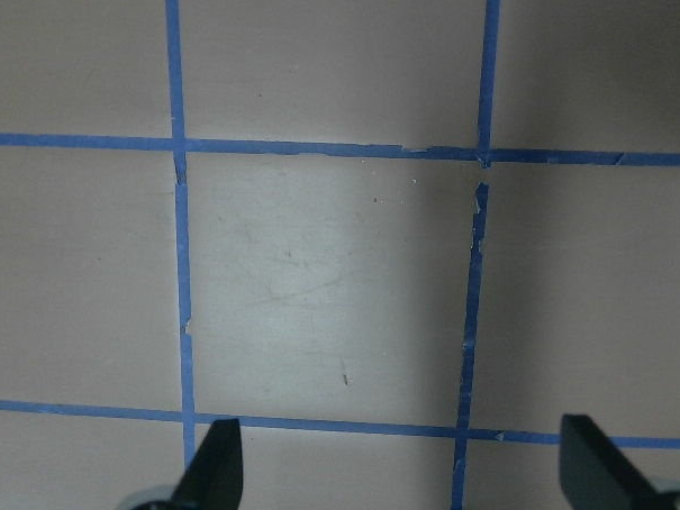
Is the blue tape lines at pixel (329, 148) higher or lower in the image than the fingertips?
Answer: Higher
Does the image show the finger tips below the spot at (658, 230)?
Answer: Yes
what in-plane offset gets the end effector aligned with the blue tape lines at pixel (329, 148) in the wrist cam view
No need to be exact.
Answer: Left: 0.03 metres and up: 0.10 metres
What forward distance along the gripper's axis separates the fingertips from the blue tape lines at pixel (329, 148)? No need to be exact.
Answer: 0.26 metres
